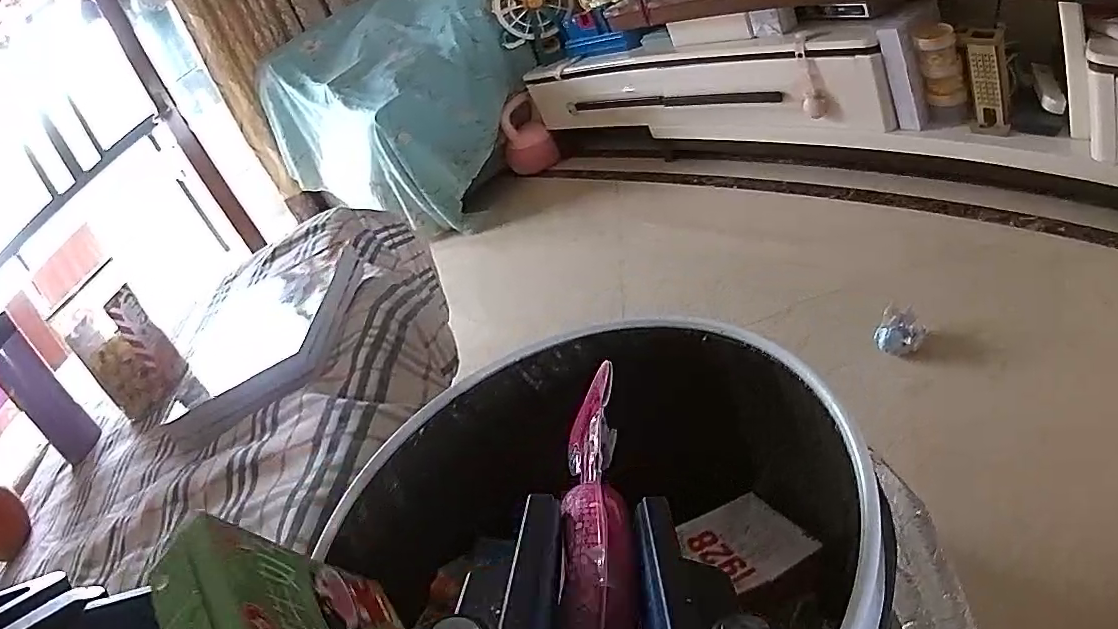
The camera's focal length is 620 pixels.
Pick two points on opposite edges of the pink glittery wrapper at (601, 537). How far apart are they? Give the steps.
True size: about 1.3 cm
Opposite edges: (563, 535), (633, 539)
Size in pixels = sqrt((633 - 563)^2 + (539 - 535)^2) = 70 px
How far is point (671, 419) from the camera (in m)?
0.253
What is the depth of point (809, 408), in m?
0.183
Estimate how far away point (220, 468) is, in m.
0.330
